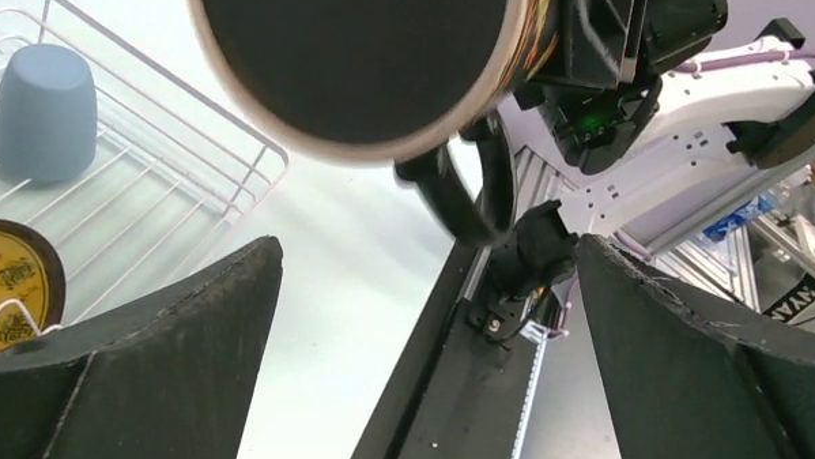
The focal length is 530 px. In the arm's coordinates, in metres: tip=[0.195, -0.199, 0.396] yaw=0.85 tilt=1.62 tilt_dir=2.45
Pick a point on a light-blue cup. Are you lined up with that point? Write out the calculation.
Light-blue cup: at (45, 117)
Where the gripper would land if lowered straight down: below the picture
Gap right in the picture: about -0.196 m
Gap up in the picture: about 0.241 m
Picture right, in the arm's axes = (cos(yaw), sin(yaw)) = (cos(0.85), sin(0.85)) = (0.660, 0.751)
Picture up, in the arm's axes = (-sin(yaw), cos(yaw)) = (-0.751, 0.660)
Move = gap right * picture right + gap up * picture up = -0.196 * (0.660, 0.751) + 0.241 * (-0.751, 0.660) = (-0.310, 0.012) m
Target = tip + move = (0.195, -0.199) + (-0.310, 0.012) = (-0.115, -0.187) m
Length of the move = sqrt((-0.310)^2 + 0.012^2) = 0.310 m
Lined up (within 0.02 m)? 0.310 >= 0.02, so no
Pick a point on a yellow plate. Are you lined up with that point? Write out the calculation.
Yellow plate: at (27, 267)
Where the gripper would land if lowered straight down: below the picture
Gap right in the picture: about -0.157 m
Gap up in the picture: about 0.127 m
Picture right, in the arm's axes = (cos(yaw), sin(yaw)) = (cos(0.85), sin(0.85)) = (0.660, 0.751)
Picture up, in the arm's axes = (-sin(yaw), cos(yaw)) = (-0.751, 0.660)
Move = gap right * picture right + gap up * picture up = -0.157 * (0.660, 0.751) + 0.127 * (-0.751, 0.660) = (-0.199, -0.034) m
Target = tip + move = (0.195, -0.199) + (-0.199, -0.034) = (-0.004, -0.233) m
Length of the move = sqrt((-0.199)^2 + (-0.034)^2) = 0.202 m
Lined up (within 0.02 m)? 0.202 >= 0.02, so no
